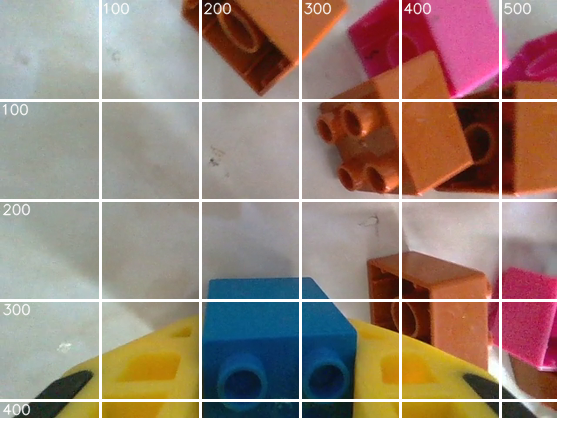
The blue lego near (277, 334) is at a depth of 2.7 inches.
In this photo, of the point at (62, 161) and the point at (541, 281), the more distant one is the point at (541, 281).
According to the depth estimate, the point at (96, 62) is 3.6 inches from the camera.
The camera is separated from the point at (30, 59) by 3.4 inches.
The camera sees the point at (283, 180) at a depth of 4.3 inches.
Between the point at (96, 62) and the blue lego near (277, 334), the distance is 3.3 inches.
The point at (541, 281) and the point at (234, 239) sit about 4.3 inches from each other.
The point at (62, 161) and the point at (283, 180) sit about 2.4 inches from each other.
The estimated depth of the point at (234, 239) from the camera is 4.2 inches.
